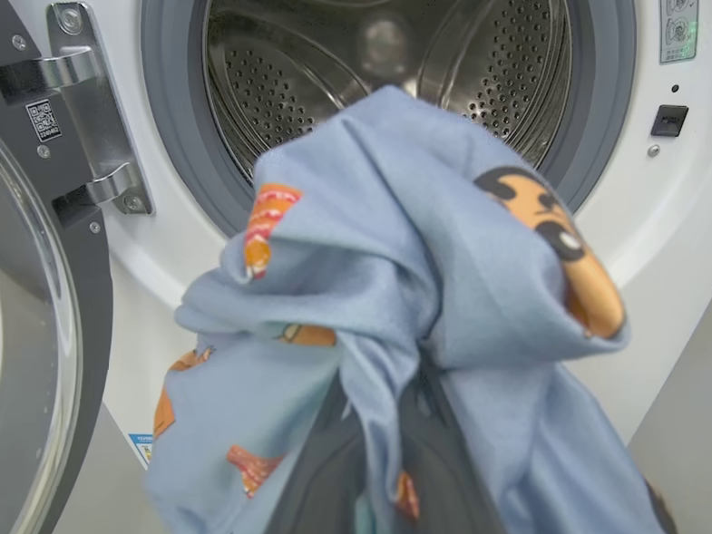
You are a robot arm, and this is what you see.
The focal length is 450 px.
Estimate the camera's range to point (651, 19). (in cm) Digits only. 26.3
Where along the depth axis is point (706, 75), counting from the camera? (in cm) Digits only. 27.8
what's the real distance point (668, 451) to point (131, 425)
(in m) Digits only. 0.662
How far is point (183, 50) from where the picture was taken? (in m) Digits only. 0.286
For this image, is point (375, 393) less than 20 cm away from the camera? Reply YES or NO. YES
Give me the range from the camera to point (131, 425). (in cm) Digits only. 46.5
